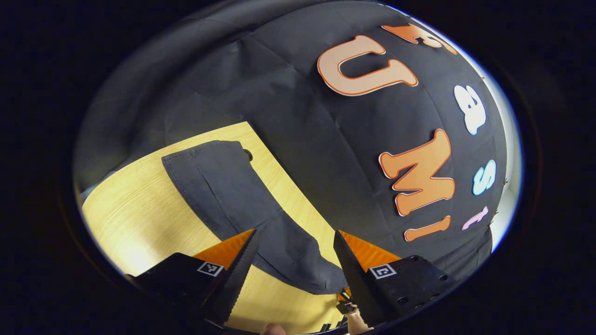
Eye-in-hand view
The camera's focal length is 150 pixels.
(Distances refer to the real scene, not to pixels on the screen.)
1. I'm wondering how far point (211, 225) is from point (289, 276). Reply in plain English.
Point (211, 225) lies at a distance from point (289, 276) of about 12.4 inches.
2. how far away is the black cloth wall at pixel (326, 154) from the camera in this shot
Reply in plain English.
The black cloth wall at pixel (326, 154) is at a depth of 23.6 inches.
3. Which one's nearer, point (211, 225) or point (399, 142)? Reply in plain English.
Comparing point (211, 225) and point (399, 142), the smaller distance from the camera belongs to point (211, 225).
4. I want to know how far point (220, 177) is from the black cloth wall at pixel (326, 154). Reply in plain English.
A string stretched from point (220, 177) to the black cloth wall at pixel (326, 154) would measure 16.2 inches.
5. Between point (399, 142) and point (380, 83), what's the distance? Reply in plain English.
Straight-line distance, point (399, 142) to point (380, 83): 9.4 inches.
